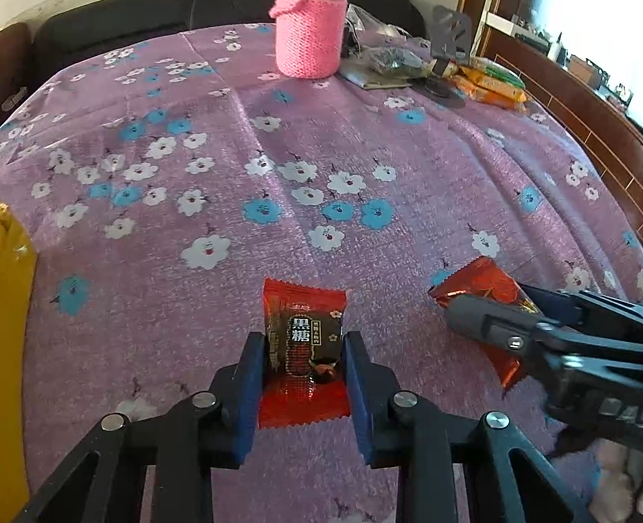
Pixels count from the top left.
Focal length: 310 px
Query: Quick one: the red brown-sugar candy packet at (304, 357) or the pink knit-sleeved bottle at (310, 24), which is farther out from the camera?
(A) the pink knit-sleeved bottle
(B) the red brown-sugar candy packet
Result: A
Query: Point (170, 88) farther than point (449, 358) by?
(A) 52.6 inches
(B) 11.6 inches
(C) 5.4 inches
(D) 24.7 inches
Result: C
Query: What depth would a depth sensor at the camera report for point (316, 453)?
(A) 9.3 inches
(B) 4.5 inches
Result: B
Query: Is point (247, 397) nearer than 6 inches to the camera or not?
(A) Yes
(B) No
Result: A
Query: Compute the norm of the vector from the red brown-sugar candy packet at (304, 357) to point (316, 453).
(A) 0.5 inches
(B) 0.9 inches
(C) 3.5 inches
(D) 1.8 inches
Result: D
